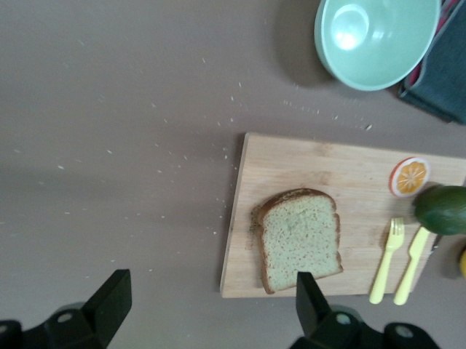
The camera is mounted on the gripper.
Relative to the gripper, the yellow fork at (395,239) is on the right.
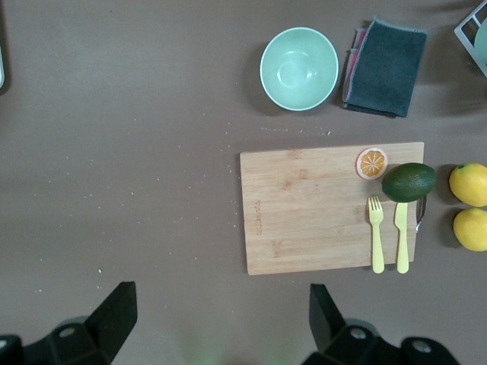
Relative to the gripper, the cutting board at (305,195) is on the right.
